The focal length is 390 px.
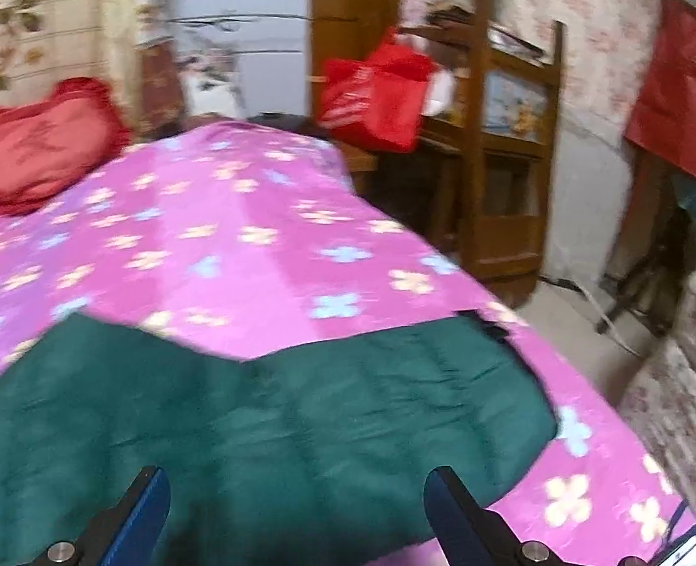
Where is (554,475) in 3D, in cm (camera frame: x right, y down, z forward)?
(13.9, 11.2, 20.2)

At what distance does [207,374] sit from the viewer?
205 millimetres

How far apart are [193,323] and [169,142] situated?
2.043ft

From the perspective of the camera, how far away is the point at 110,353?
158 mm

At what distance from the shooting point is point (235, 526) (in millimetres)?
131

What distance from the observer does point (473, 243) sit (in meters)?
0.958

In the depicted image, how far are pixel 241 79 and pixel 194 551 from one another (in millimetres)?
1112

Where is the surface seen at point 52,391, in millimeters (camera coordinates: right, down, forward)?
(-127, 41, 127)

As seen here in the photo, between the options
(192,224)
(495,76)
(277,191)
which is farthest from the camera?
(495,76)

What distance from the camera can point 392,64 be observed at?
88.0cm

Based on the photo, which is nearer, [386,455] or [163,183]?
[386,455]

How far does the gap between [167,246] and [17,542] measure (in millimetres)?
354

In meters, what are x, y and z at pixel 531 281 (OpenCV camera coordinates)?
(0.578, -0.030, 1.135)

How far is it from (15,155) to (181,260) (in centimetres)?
64.6

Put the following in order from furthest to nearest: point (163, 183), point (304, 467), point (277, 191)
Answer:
point (163, 183) → point (277, 191) → point (304, 467)

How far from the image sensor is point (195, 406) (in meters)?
0.180

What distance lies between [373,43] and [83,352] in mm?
1172

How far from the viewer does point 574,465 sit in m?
0.209

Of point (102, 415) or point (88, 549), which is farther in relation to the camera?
point (102, 415)

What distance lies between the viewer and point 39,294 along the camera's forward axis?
30.8 centimetres

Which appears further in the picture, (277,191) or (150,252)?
(277,191)

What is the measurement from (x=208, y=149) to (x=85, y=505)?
72.2cm

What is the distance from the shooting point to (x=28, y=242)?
414 mm
